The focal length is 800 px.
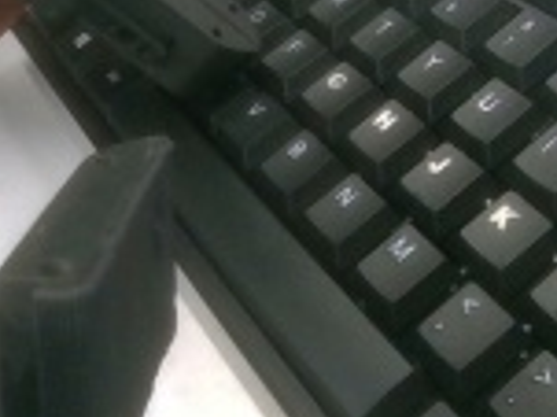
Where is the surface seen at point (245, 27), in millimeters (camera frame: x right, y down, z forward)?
(-9, -48, 207)

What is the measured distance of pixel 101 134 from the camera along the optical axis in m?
0.22

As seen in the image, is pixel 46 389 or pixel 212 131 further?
pixel 212 131

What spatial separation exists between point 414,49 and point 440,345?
0.260 ft

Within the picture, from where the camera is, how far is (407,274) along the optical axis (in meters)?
0.16

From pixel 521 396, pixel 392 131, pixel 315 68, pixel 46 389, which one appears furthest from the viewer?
pixel 315 68

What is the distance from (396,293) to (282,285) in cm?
2.5

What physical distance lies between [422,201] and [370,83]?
0.04 m

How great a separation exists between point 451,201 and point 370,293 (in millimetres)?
25

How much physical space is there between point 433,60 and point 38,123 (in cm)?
13.0

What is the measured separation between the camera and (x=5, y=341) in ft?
0.22

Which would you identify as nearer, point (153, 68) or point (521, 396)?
point (521, 396)

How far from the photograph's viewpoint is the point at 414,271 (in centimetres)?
15.7

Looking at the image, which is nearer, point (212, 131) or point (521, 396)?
point (521, 396)

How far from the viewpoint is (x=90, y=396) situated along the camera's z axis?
0.227ft

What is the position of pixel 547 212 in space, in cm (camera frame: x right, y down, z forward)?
(5.3, 0.1, 15.7)

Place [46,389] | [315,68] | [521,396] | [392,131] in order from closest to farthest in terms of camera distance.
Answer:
[46,389] → [521,396] → [392,131] → [315,68]

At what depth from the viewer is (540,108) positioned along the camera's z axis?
172mm

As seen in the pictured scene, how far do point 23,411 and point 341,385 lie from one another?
0.294 ft

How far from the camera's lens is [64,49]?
241 millimetres

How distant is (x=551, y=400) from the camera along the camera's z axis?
13.5cm

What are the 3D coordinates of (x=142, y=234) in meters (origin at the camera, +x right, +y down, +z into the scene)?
(-0.014, 0.003, 0.084)

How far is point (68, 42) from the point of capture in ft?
0.80
